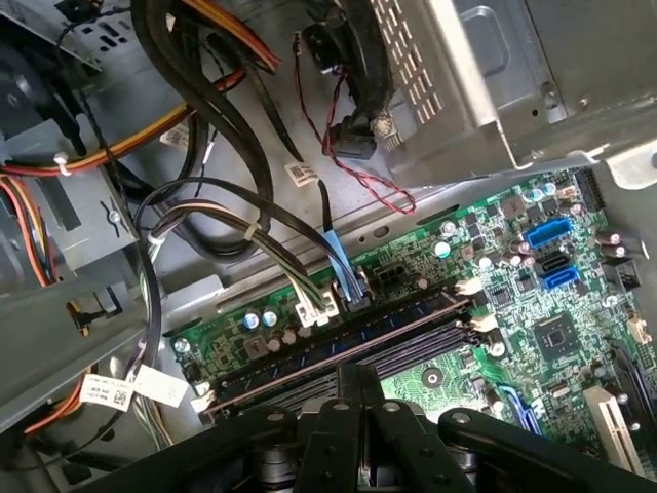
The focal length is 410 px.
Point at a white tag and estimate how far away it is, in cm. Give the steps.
Pixel: (104, 390)
Edges: (81, 386), (130, 397)
Apparent size = √((130 − 81)² + (397 − 386)²) = 50 px
True size ≈ 2.4 cm
Depth = focal length × true size / apparent size = 410 × 2.4 / 50 = 19.7 cm
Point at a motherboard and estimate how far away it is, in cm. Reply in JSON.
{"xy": [503, 308], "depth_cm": 22.0}
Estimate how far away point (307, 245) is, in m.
0.226
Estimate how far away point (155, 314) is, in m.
0.184
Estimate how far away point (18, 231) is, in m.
0.212
